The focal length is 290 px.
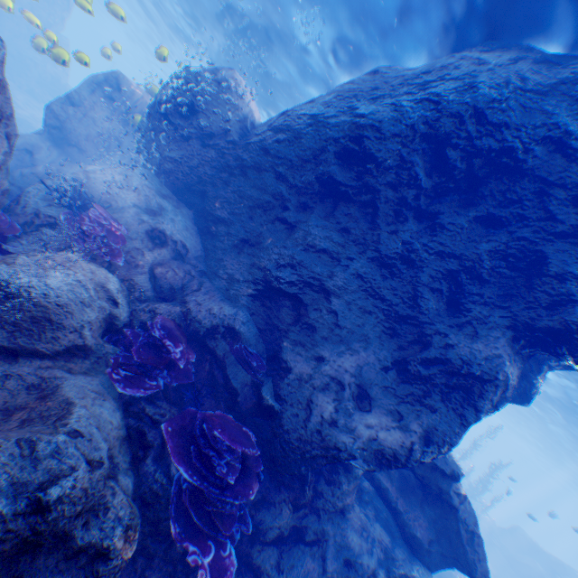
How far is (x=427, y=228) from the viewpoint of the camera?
6.50 meters

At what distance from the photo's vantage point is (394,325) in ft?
21.2

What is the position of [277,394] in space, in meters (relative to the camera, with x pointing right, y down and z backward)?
(-0.23, 2.12, -5.83)

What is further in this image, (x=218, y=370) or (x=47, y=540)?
(x=218, y=370)

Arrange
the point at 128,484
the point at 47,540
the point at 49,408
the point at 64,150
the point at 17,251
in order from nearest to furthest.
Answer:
1. the point at 47,540
2. the point at 49,408
3. the point at 128,484
4. the point at 17,251
5. the point at 64,150

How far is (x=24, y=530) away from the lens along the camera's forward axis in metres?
2.46

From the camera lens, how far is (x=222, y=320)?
6449 mm

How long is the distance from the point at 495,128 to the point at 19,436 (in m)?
8.55

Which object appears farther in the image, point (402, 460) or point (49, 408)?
point (402, 460)

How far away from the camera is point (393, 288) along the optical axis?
652 cm

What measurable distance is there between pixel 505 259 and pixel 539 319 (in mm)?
1331

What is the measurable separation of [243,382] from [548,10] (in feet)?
31.0

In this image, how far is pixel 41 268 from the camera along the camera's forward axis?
160 inches

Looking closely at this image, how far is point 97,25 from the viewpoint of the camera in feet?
206

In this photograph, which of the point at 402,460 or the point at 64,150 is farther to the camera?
the point at 64,150

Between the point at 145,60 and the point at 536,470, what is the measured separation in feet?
386

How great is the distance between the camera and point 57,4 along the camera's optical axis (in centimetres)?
2542

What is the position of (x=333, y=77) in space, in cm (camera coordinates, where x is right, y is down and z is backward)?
(191, -906, -1236)

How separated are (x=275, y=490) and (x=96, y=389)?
3812 mm

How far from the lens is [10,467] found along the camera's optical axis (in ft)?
8.36

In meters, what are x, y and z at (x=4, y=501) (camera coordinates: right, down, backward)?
(-2.37, 1.77, -2.41)

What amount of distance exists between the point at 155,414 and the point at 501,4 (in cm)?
1048

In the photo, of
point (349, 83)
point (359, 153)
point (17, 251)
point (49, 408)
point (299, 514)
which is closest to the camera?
point (49, 408)
